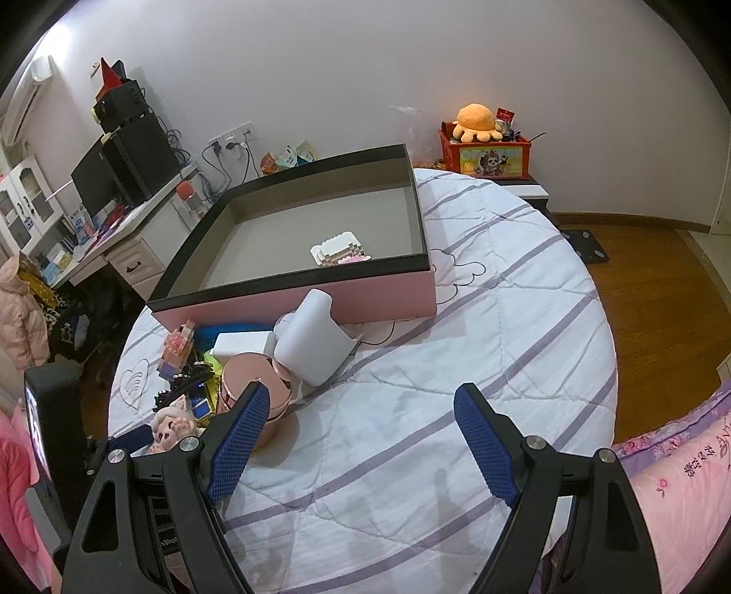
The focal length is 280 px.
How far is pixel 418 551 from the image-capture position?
0.11m

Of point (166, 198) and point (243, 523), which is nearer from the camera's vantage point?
point (243, 523)

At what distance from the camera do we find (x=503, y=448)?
0.224 feet

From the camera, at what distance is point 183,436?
0.534ft

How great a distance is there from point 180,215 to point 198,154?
0.35 metres

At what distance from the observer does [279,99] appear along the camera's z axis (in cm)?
88.8

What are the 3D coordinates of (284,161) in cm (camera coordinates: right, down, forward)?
(-31.6, -63.3, 103.1)

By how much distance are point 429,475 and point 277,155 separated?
4.303 feet

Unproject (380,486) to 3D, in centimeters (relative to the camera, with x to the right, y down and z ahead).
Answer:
(1.2, 10.1, 14.3)

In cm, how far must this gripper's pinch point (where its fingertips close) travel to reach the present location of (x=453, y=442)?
7.1

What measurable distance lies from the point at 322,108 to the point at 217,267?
0.98 metres

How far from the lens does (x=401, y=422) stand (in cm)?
16.6

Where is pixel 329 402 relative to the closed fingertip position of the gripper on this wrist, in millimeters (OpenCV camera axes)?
(-22, 25, 59)

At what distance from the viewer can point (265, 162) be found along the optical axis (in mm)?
1034

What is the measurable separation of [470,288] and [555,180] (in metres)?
1.36

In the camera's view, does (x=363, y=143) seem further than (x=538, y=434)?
Yes

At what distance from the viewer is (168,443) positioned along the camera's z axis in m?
0.16

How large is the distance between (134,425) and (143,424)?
0.132 ft

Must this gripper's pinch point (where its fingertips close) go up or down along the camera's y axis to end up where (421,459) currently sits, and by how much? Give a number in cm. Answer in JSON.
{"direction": "down", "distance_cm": 5.0}

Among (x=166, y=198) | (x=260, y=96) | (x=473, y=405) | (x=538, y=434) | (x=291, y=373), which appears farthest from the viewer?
(x=166, y=198)

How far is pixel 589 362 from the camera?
150 mm

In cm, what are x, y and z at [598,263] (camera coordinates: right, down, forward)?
(117.3, -24.3, 100.3)

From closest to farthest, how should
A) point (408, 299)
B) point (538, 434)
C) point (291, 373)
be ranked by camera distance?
point (538, 434) → point (291, 373) → point (408, 299)

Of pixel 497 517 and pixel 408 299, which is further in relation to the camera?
pixel 408 299

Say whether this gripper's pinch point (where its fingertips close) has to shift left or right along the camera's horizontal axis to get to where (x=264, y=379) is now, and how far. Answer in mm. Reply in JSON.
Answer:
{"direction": "left", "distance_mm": 60}

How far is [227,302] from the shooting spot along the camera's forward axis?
21.9 cm

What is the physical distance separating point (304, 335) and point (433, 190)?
0.26m
